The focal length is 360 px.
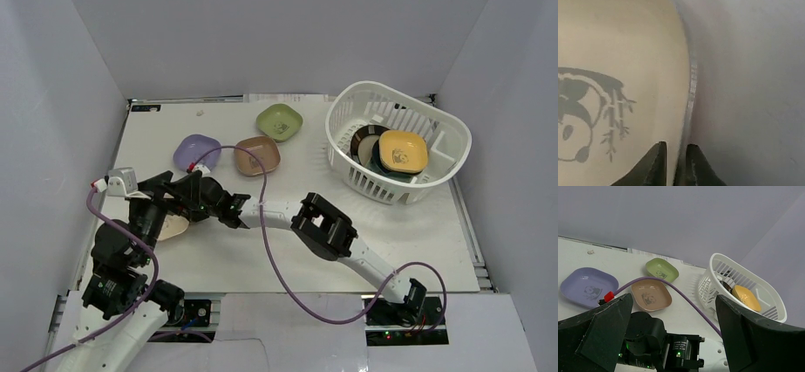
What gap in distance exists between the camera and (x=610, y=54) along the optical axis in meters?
0.175

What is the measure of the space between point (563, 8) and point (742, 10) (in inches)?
3.71

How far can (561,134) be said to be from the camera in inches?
7.27

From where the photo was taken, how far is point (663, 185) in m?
0.134

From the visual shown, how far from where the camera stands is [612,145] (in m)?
0.171

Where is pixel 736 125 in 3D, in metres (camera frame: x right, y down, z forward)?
(0.022, 0.013, 0.141)

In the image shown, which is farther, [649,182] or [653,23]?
[653,23]

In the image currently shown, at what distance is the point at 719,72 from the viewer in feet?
0.486

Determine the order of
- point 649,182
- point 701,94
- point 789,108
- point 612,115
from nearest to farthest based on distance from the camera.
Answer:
1. point 649,182
2. point 789,108
3. point 701,94
4. point 612,115

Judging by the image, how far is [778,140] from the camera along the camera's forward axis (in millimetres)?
131

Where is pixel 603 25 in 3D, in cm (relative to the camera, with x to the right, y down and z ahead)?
(-3.8, -3.2, 17.7)

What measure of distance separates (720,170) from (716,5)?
69 mm

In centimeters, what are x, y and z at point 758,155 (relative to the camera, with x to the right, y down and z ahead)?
(3.0, 2.4, 13.5)

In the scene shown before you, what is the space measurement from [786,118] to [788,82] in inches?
0.52

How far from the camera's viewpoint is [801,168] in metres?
0.125

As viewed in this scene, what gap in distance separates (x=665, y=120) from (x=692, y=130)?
0.55 inches

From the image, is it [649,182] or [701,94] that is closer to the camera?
[649,182]

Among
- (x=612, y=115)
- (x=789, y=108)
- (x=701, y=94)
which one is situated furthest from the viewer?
(x=612, y=115)

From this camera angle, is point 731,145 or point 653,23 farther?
point 653,23

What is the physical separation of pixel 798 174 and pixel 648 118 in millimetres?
71

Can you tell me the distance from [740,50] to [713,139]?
0.038 metres

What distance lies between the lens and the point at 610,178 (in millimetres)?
171

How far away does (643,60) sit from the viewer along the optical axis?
0.167 metres
